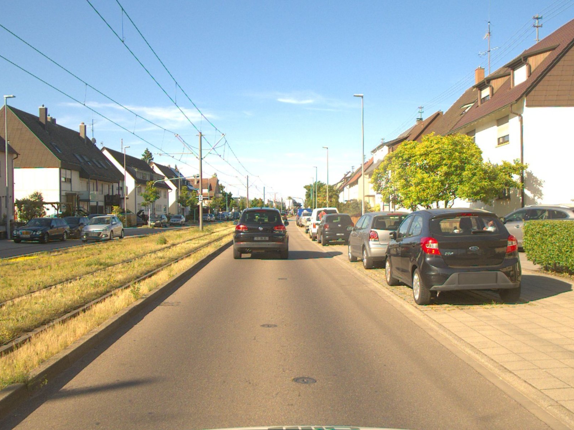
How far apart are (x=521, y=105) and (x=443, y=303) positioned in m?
21.4

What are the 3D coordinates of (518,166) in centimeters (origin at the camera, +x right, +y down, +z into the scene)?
(1057, -213, 2651)

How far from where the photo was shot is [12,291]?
10.8 metres

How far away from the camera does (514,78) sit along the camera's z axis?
3094cm

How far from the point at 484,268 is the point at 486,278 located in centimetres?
17

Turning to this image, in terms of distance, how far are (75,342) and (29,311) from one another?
2.80 m

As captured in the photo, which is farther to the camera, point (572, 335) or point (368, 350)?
point (572, 335)

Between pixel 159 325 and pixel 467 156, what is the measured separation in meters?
21.7

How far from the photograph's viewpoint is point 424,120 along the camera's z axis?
62446mm

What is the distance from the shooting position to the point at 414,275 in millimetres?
9729

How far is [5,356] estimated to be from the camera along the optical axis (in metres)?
5.69

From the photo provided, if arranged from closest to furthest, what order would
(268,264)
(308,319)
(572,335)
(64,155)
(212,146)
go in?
(572,335)
(308,319)
(268,264)
(212,146)
(64,155)

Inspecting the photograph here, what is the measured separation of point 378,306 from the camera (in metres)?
9.46

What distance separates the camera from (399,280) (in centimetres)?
1190

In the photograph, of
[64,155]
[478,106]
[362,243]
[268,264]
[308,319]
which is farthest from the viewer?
[64,155]

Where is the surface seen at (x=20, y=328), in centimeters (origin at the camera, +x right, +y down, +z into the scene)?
(-336, 136, 728)

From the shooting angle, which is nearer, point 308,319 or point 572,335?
point 572,335

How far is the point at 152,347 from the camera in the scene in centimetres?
663

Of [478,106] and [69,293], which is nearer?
[69,293]

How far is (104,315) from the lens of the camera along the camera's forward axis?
7.93m

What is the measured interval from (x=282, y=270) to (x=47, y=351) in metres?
9.80

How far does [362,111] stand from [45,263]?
25.0 m

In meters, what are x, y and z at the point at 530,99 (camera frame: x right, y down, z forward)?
(11.50, -5.20, 27.36)
